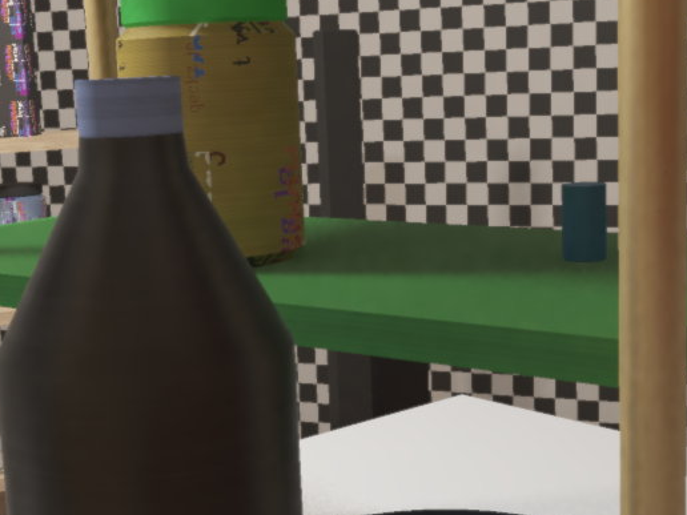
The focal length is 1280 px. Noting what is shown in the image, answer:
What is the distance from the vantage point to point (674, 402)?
0.379 m

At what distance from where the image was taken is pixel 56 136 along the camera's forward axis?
5.299 ft

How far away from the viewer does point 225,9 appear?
539 millimetres

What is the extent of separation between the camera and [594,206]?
535mm

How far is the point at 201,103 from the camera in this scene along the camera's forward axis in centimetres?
53.9

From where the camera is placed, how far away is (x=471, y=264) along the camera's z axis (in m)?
0.546

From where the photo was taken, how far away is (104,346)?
1.110 ft
